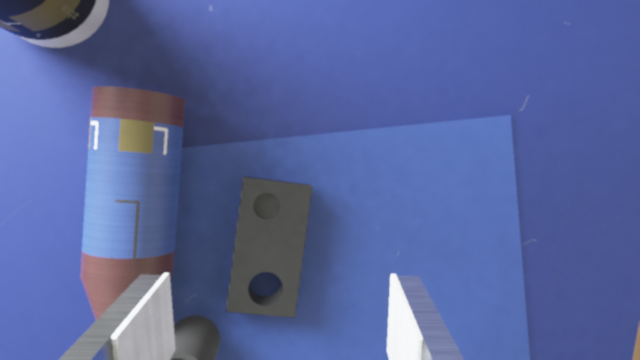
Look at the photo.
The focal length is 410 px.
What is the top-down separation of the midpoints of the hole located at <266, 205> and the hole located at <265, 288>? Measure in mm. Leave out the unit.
48
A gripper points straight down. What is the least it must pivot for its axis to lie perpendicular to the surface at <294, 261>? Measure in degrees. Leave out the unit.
0
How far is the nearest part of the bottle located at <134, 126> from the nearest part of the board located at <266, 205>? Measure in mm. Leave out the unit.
31
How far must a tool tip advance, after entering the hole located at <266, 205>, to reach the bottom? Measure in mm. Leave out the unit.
4
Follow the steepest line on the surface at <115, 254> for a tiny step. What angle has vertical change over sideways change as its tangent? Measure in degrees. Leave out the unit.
1
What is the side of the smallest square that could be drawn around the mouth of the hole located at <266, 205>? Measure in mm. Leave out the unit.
15
